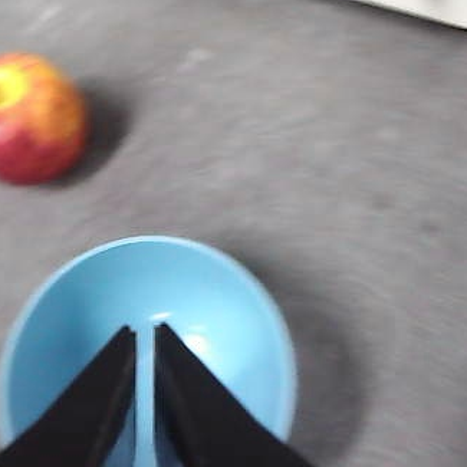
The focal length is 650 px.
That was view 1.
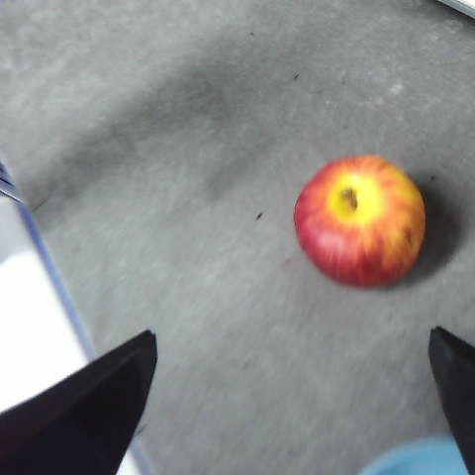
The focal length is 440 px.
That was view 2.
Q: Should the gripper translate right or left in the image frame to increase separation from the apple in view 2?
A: left
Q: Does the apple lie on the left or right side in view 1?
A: left
